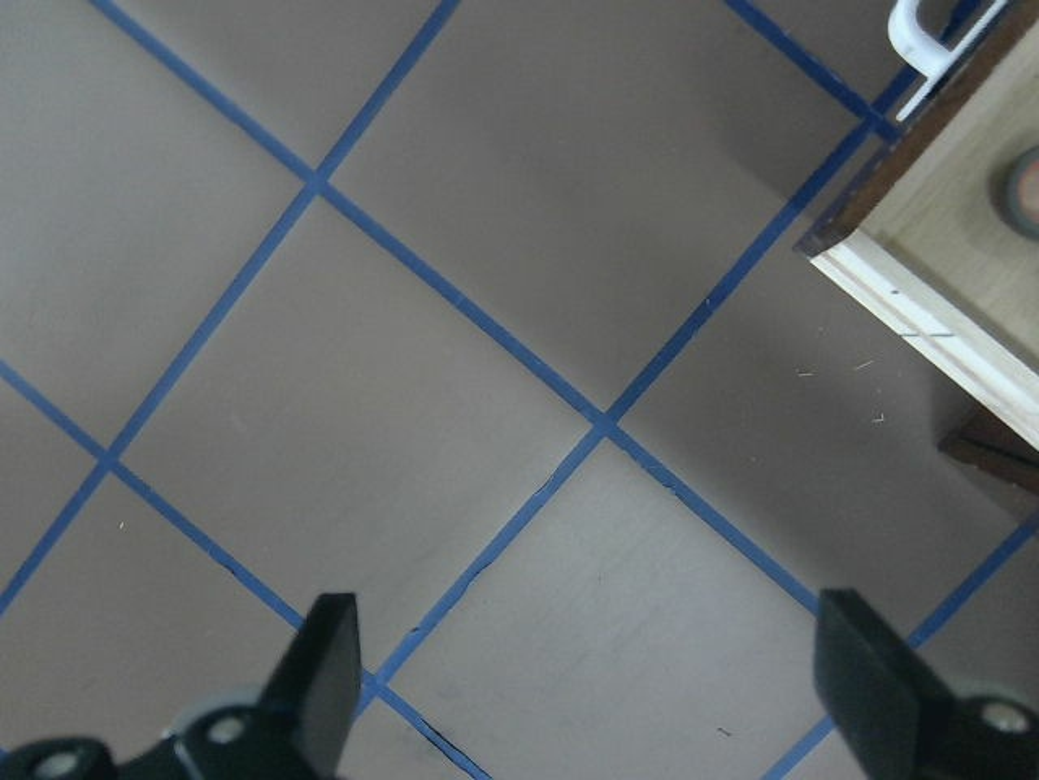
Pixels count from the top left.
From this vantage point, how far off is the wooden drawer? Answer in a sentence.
The wooden drawer appears at a camera distance of 33.5 cm.
